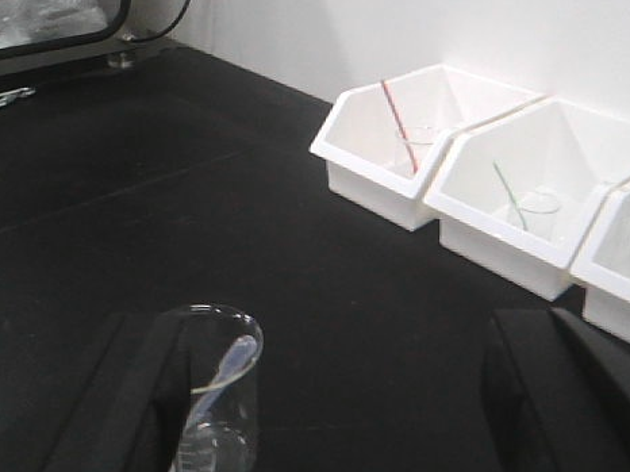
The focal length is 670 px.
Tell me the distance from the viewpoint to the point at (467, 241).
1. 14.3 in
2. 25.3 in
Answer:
2.
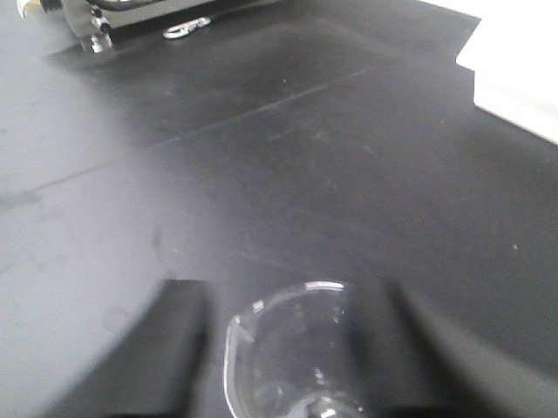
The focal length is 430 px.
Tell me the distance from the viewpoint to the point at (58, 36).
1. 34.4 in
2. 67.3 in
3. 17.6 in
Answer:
1.
